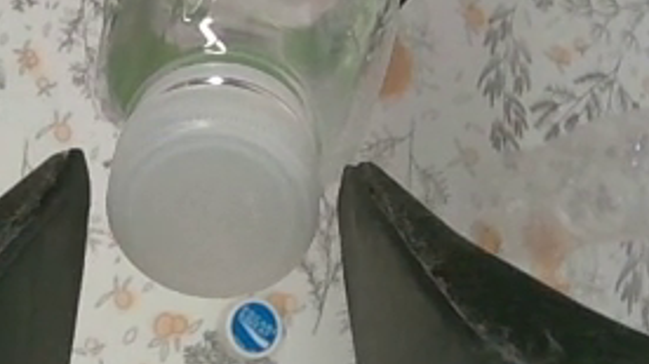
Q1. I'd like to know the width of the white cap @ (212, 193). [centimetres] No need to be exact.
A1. Approx. 3 cm

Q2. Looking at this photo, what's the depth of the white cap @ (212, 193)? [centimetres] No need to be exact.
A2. Approx. 14 cm

